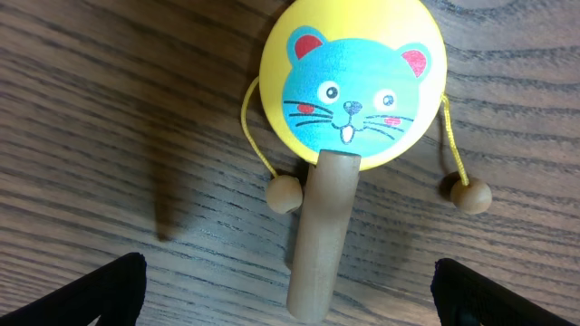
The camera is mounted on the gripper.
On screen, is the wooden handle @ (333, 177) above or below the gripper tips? above
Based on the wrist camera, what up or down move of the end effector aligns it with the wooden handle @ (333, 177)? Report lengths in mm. up 32 mm
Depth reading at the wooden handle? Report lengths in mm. 83 mm
